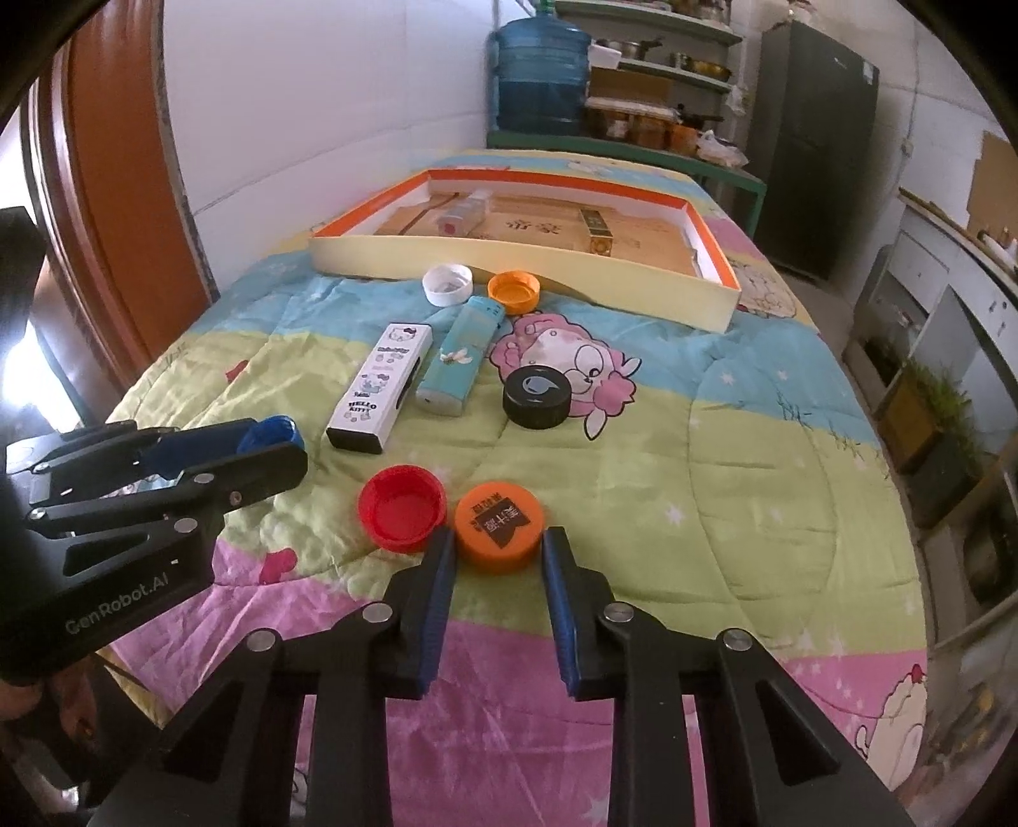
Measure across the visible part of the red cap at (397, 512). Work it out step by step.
Physical span: about 3.1 cm
Edge pixels: (372, 541), (432, 473)
Span in the image = sqrt((432 - 372)^2 + (541 - 473)^2) = 91 px
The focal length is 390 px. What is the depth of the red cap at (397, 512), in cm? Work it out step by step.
Depth = focal length * physical span / span in the image = 390 * 3.1 / 91 = 13.3 cm
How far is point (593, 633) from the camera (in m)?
0.075
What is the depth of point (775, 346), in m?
0.216
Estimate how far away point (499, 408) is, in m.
0.173
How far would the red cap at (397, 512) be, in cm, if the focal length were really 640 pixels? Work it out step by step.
Depth = focal length * physical span / span in the image = 640 * 3.1 / 91 = 21.8 cm
